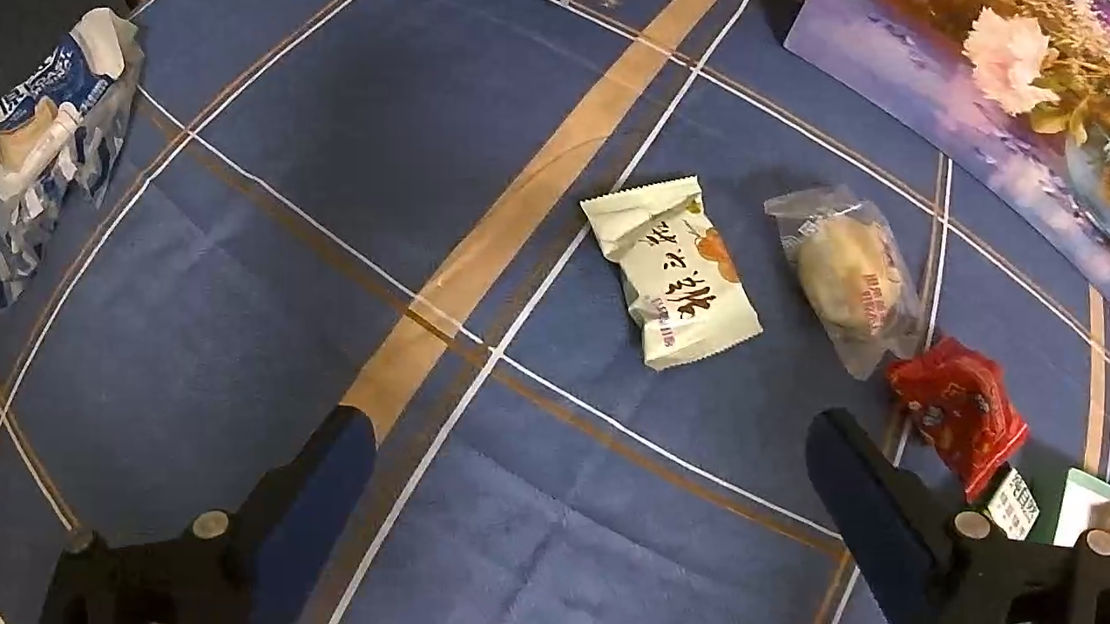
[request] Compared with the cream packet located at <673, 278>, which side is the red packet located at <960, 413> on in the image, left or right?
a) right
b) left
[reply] a)
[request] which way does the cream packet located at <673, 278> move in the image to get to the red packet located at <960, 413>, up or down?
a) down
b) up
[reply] a)
